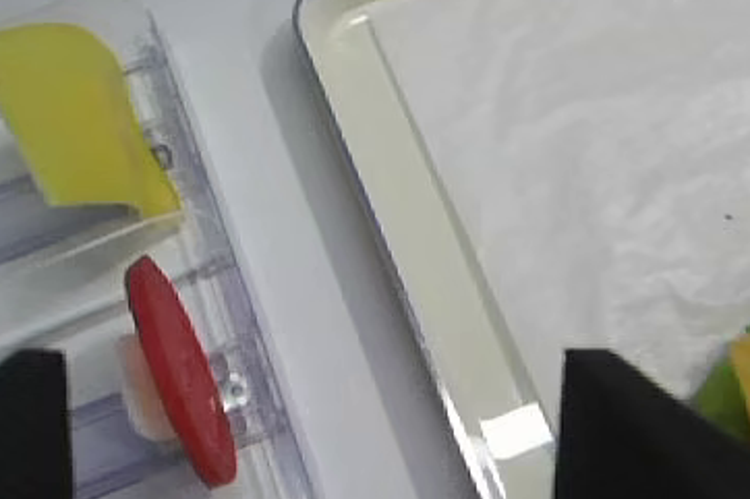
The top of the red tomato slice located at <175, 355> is 3.1in above the table.
